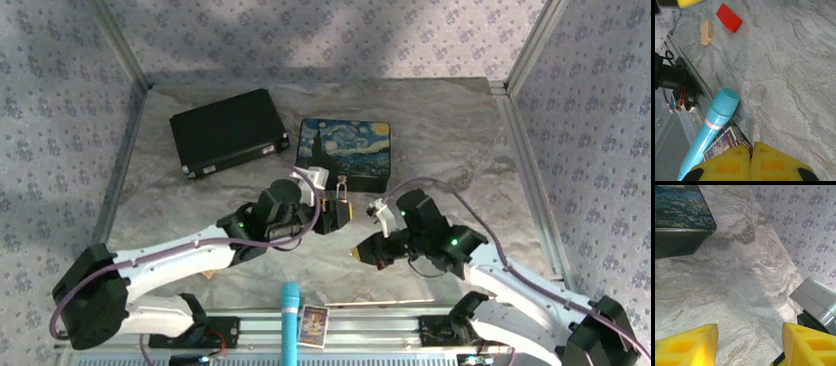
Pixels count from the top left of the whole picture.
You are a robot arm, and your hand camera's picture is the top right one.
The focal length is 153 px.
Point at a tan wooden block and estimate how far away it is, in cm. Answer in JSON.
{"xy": [705, 32], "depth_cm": 38.5}
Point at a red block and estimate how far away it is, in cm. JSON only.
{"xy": [729, 18], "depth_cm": 30.2}
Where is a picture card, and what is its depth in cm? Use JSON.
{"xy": [723, 143], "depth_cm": 26.4}
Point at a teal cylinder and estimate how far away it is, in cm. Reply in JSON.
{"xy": [711, 135], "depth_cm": 27.6}
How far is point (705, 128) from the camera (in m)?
0.273
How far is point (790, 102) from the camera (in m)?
0.215
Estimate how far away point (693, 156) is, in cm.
29.3
